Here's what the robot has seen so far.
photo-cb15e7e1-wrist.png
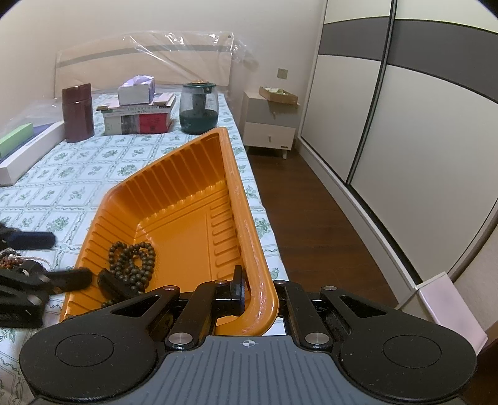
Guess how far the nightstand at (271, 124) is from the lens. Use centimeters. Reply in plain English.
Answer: The nightstand at (271, 124) sits 163.5 centimetres from the camera.
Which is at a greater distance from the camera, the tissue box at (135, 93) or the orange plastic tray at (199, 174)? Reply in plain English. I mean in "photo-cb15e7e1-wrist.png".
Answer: Between the tissue box at (135, 93) and the orange plastic tray at (199, 174), the greater distance from the camera belongs to the tissue box.
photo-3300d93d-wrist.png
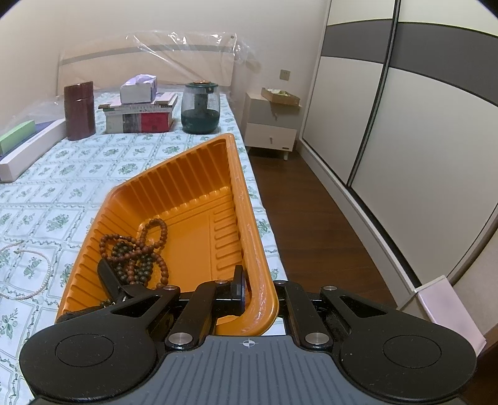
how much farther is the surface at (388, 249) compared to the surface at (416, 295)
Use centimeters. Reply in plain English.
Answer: Relative to the surface at (416, 295), the surface at (388, 249) is further back by 43.5 centimetres.
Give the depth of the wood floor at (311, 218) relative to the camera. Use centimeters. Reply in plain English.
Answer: Seen from the camera, the wood floor at (311, 218) lies at a depth of 128.9 centimetres.
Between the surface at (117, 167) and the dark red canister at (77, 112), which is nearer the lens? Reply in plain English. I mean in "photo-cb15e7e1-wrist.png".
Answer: The nearer to the camera, of the dark red canister at (77, 112) and the surface at (117, 167), is the surface at (117, 167).
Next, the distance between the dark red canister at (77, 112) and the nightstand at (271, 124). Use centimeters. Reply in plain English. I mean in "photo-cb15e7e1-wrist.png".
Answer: Measured point to point, the dark red canister at (77, 112) and the nightstand at (271, 124) are 135.2 centimetres apart.
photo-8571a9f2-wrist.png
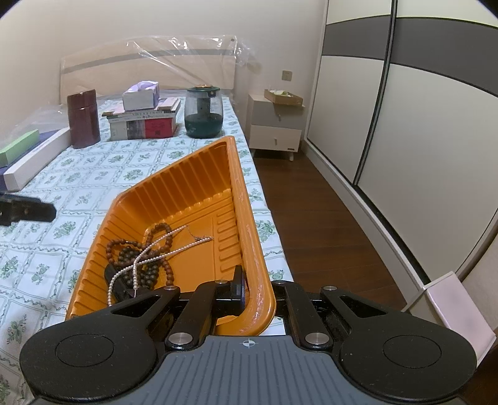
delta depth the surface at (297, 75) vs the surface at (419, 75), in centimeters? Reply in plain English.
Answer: Behind the surface at (419, 75), at a greater camera distance, sits the surface at (297, 75), by 99.9 centimetres.
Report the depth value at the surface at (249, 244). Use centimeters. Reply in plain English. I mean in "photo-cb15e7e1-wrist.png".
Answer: Looking through the camera, the surface at (249, 244) is about 11.6 centimetres away.
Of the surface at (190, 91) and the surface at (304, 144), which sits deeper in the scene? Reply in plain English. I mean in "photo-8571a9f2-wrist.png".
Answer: For the surface at (190, 91) versus the surface at (304, 144), the deeper object is the surface at (304, 144).
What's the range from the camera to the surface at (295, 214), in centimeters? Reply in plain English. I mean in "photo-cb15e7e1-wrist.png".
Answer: The range from the camera to the surface at (295, 214) is 128.7 centimetres.
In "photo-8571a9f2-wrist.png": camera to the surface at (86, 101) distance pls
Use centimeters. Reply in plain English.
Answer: The z-distance from the camera to the surface at (86, 101) is 54.0 centimetres.
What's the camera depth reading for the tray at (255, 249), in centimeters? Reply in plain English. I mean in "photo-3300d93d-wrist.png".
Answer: Looking through the camera, the tray at (255, 249) is about 12.3 centimetres away.
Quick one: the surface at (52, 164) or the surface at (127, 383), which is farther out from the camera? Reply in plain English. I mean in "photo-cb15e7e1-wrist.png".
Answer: Comparing the surface at (127, 383) with the surface at (52, 164), the object at greater depth is the surface at (52, 164).
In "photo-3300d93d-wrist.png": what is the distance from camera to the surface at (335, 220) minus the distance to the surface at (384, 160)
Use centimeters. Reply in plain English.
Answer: Compared with the surface at (384, 160), the surface at (335, 220) is farther from the lens by 24.9 centimetres.
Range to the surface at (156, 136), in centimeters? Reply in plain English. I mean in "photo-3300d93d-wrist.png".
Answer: The surface at (156, 136) sits 61.2 centimetres from the camera.
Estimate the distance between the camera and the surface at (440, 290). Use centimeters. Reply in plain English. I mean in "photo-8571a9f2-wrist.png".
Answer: Relative to the camera, the surface at (440, 290) sits at a depth of 49.4 centimetres.
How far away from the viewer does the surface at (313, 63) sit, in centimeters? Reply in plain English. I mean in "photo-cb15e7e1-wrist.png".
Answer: The scene depth at the surface at (313, 63) is 162.8 centimetres.
